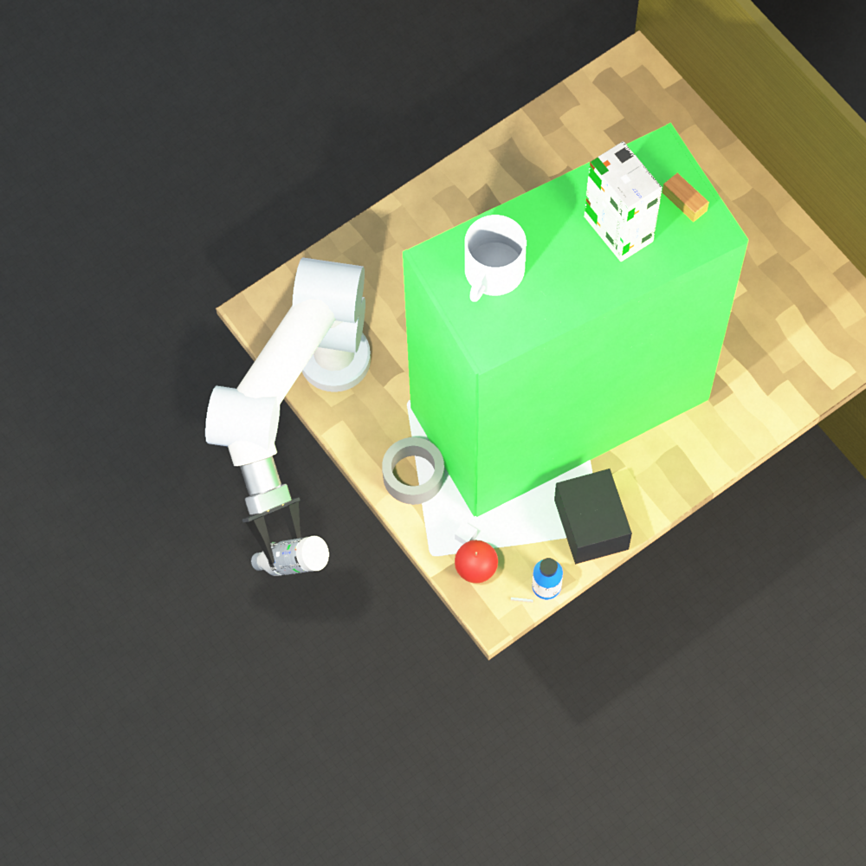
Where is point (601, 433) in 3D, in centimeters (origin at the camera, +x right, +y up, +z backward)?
(29.0, -0.1, -395.3)

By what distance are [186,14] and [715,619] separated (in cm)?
182.4

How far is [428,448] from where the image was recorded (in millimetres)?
4007

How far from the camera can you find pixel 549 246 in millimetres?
3530

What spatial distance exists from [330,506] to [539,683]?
1.867 feet

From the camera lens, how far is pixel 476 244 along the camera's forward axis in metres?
3.514

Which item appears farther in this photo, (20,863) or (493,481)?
(20,863)

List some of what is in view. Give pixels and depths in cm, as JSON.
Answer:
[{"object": "bottle", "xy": [547, 578], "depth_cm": 387.2}]

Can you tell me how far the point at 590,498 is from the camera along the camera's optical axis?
154.67 inches

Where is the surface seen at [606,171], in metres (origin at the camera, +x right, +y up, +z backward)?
(0.255, 0.384, -3.382)

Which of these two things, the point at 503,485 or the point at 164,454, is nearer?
the point at 503,485

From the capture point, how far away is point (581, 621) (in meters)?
4.627

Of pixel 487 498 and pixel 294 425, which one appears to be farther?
pixel 294 425

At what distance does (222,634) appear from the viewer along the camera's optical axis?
182.07 inches

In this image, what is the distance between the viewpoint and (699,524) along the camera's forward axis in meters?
4.704

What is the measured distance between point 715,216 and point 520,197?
0.990 ft

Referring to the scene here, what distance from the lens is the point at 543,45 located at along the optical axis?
5148 millimetres

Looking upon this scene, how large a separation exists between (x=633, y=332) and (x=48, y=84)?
200.7 cm
